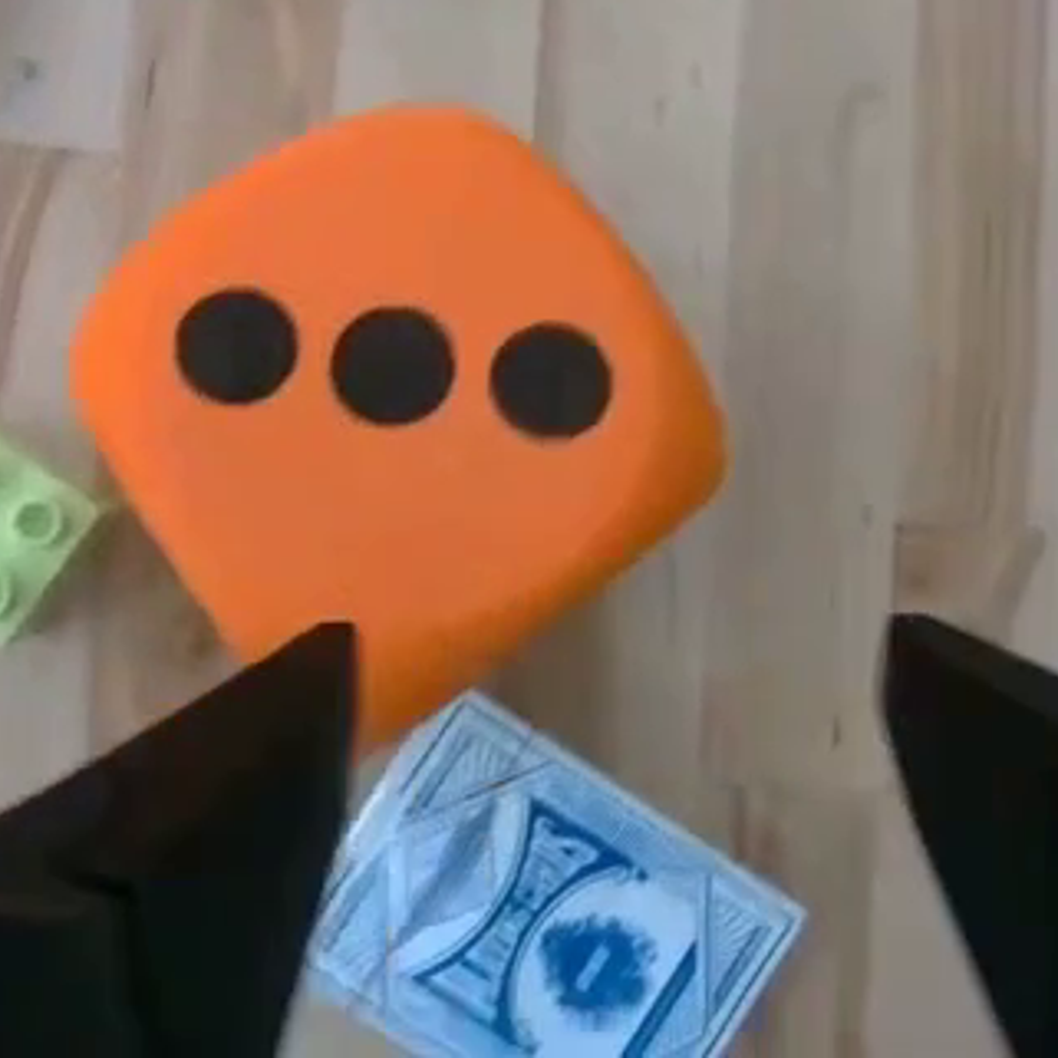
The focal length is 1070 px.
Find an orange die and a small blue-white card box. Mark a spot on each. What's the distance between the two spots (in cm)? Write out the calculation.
Orange die: pixel (397, 413), depth ≈ 14.4 cm
Small blue-white card box: pixel (552, 901), depth ≈ 22.2 cm
Difference in the image plane ≈ 9.9 cm
Depth difference = 22.2 - 14.4 = 7.8 cm
Distance = √(difference in the image plane² + depth difference²) = √(9.9² + 7.8²) = 12.6 cm
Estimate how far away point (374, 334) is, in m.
0.146
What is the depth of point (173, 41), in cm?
22.6
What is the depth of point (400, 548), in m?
0.142
